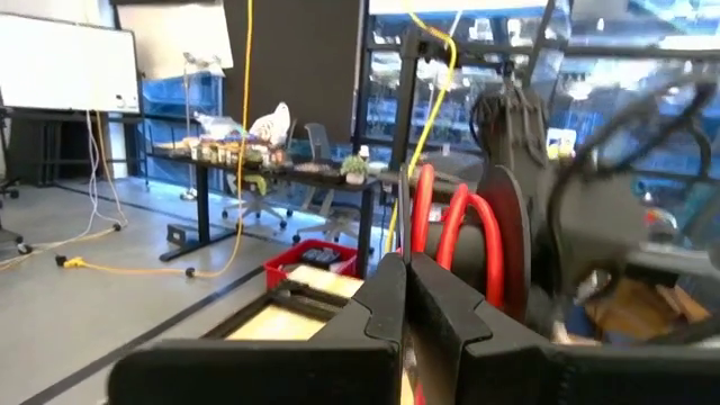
### depth from camera for the point at (413, 296)
0.09 metres

### Which one is farther, camera-wise: the point at (133, 32) or the point at (249, 25)?
The point at (133, 32)

### What's the range from the camera to the point at (99, 178)?
4.46 metres

### Depth of the point at (83, 100) from the viewer?
3.95 metres

### Please determine whether the point at (322, 170) is closer to the camera than the point at (200, 24). Write 1 for yes and 0 for no.
1

### Distance between the point at (83, 100) and the point at (99, 178) please
0.98 metres

### How far apart, point to point, are the point at (133, 32) and the point at (249, 25)?
1.79 metres

